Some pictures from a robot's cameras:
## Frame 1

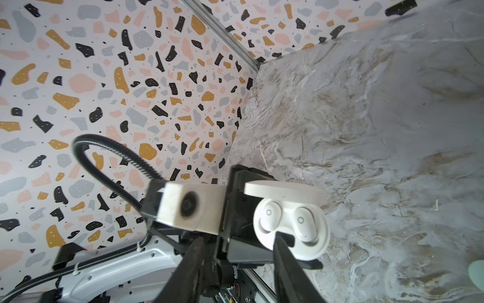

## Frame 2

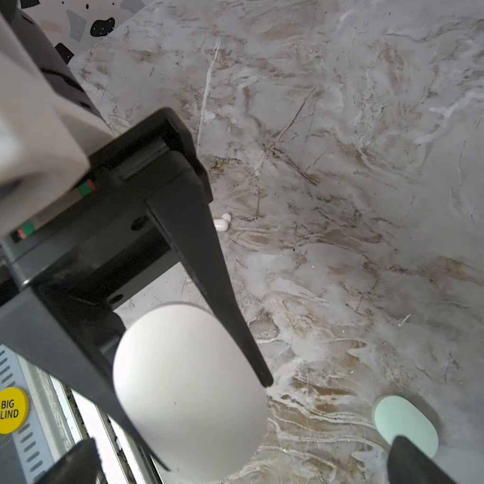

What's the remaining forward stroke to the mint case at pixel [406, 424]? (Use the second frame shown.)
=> 5.6 inches
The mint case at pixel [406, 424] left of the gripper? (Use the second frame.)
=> no
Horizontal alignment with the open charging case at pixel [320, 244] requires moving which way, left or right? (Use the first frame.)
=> right
